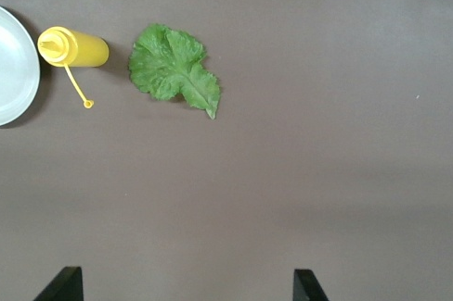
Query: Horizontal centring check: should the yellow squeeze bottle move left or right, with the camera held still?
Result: right
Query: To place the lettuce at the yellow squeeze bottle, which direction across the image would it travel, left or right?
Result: left
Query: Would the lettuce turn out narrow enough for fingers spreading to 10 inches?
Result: yep
